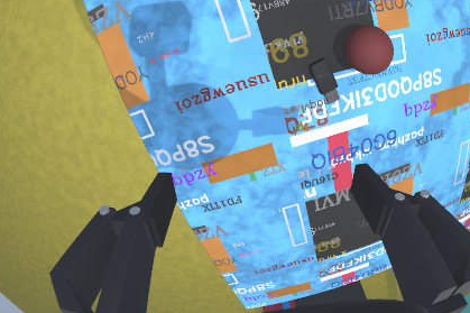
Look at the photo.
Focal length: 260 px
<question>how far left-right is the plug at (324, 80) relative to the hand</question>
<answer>Maybe 6.3 cm to the right.</answer>
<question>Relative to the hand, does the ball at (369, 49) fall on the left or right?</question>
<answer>It's right for the ball at (369, 49).</answer>
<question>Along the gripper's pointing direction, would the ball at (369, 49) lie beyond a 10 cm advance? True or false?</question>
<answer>False</answer>
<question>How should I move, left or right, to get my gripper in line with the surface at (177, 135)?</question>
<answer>My answer: left.</answer>
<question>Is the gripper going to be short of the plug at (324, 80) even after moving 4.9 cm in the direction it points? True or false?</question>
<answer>True</answer>
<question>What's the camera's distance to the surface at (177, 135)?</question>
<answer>24.7 cm, roughly.</answer>
